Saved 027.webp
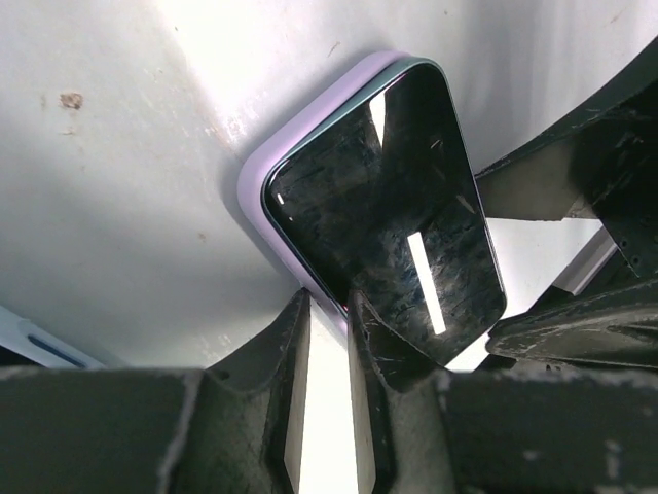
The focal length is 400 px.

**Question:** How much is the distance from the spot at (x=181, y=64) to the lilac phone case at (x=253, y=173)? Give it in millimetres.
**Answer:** 33 millimeters.

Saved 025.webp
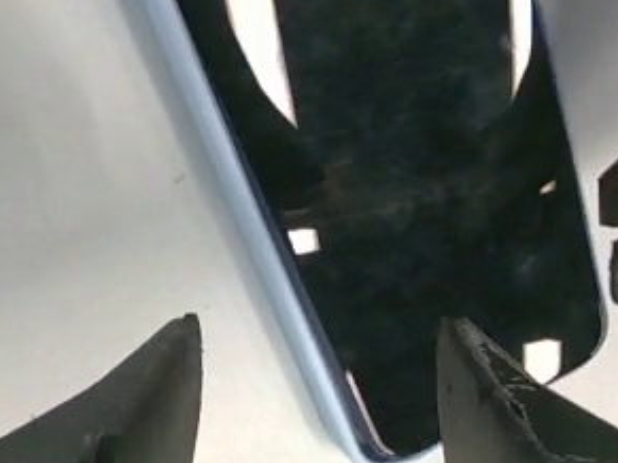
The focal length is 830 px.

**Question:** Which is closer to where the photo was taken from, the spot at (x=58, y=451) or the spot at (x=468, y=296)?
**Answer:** The spot at (x=58, y=451).

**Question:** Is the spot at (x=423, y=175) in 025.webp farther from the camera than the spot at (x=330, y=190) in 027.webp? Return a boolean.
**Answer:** True

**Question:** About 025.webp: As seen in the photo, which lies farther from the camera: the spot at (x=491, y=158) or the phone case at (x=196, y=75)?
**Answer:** The spot at (x=491, y=158).

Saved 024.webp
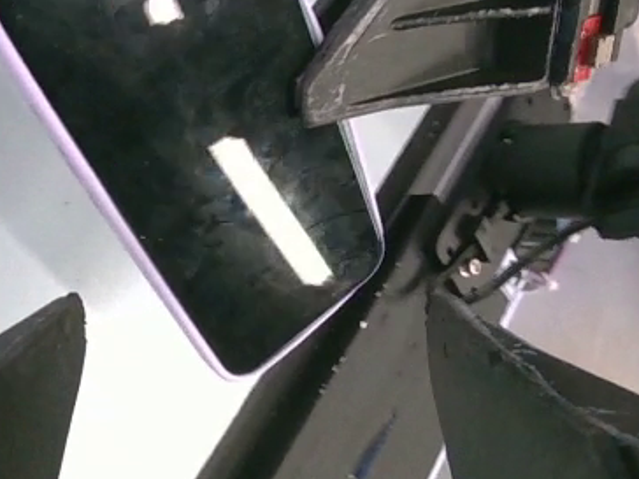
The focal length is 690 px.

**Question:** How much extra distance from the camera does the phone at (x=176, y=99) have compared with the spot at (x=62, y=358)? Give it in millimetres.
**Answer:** 43 millimeters.

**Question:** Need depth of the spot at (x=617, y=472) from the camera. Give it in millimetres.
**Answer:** 73 millimeters.

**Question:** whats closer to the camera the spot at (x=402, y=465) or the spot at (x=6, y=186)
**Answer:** The spot at (x=6, y=186).

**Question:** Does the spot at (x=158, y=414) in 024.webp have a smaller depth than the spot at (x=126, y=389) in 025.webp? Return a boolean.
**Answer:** False

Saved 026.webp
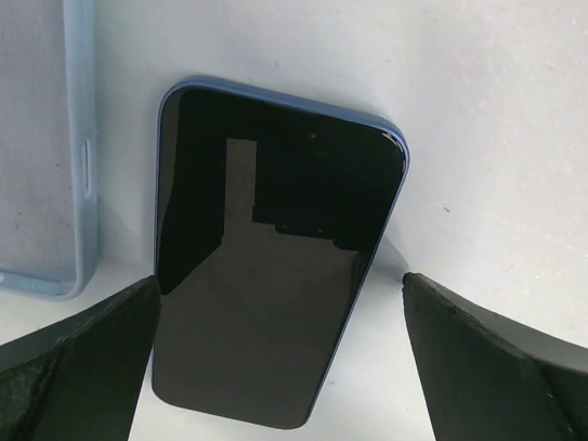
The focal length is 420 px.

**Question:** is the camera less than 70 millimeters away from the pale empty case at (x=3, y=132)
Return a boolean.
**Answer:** False

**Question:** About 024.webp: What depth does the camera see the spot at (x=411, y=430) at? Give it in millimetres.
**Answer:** 430 millimeters.

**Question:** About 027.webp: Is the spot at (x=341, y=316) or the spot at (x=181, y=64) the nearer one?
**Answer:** The spot at (x=181, y=64).

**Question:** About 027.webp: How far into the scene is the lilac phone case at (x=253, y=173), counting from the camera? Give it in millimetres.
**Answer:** 115 millimeters.

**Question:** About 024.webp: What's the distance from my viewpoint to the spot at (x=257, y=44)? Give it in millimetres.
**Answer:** 181 millimeters.

